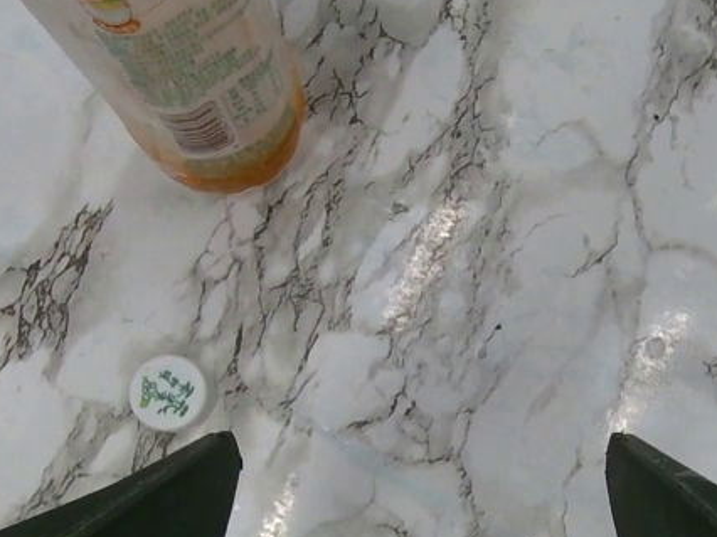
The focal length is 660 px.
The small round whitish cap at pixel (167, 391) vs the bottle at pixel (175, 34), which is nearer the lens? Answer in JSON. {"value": "bottle"}
